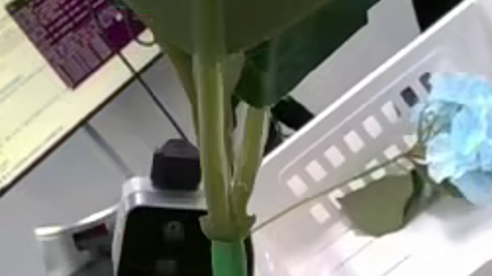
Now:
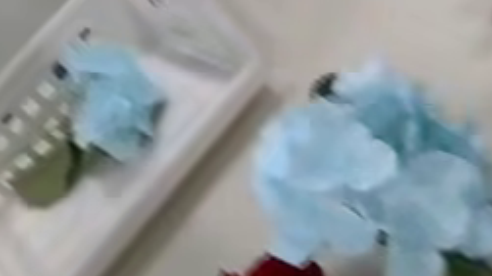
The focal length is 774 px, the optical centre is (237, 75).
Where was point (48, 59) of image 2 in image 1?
[399, 82]
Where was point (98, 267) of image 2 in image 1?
out of view
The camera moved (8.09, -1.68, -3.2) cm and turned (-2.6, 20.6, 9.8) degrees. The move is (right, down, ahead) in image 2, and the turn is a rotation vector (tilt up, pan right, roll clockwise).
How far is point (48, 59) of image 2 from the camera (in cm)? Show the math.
In image 1: (399, 82)
Lens distortion: small
Corrected for the turn = (399, 82) rotated by (2.6, -20.6, -9.8) degrees = (115, 43)
Shift in x = 115 − 48 = 67 px
Pixels from centre = 115 − 237 = -122 px
Depth = (focal length × move right − pixels from centre × move ahead) ÷ shift = (774 × 8.09 − (-122) × (-3.2)) ÷ 67 = (6261.66 − 390.4) ÷ 67 = 5871.26 ÷ 67 = 87.6 cm
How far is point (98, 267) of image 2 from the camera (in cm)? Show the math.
In image 1: out of view, so can't triangulate
Depth by eye ≈ 63.6 cm
